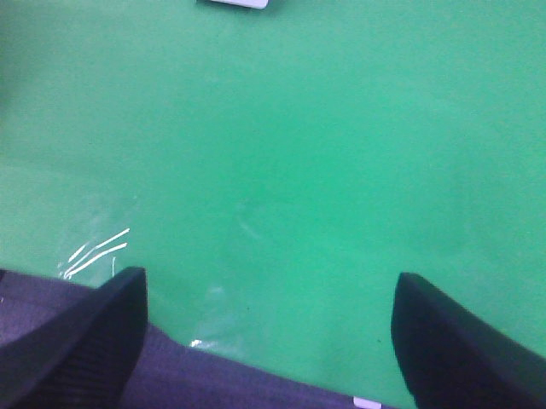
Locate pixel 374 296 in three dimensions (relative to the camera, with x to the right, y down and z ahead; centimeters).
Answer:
(8.3, 8.8, 35.1)

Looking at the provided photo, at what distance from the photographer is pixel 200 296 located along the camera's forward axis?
1.159 ft

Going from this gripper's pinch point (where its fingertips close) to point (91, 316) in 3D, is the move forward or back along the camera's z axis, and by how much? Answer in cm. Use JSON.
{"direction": "back", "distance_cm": 3.5}

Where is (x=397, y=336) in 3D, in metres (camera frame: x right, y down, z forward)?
(0.034, 0.040, 0.118)

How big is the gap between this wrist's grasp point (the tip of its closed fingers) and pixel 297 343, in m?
0.236

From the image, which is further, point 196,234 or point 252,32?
point 252,32

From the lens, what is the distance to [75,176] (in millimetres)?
394

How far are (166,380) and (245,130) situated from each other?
0.227 m

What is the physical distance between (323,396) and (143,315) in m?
0.256

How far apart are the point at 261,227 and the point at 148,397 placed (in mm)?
160

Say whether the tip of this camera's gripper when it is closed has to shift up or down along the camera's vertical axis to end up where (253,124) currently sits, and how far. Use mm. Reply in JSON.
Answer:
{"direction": "up", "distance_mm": 94}

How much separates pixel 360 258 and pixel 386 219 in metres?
0.044

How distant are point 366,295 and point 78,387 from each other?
0.302 m

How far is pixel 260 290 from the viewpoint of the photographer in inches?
13.94

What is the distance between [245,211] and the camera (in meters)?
0.380

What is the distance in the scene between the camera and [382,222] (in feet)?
1.231

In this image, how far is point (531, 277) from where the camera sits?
0.355 meters

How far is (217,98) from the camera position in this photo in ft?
1.393

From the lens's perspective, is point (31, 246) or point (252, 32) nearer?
point (31, 246)

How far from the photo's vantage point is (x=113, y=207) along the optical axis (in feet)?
1.261

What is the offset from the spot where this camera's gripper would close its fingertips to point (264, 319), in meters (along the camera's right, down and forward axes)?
(-0.008, 0.074, 0.225)

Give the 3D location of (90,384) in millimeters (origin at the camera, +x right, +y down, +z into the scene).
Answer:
(-35, 37, 82)

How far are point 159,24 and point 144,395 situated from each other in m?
0.361

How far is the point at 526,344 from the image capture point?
1.100 ft

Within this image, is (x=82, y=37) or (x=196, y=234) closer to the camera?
(x=196, y=234)
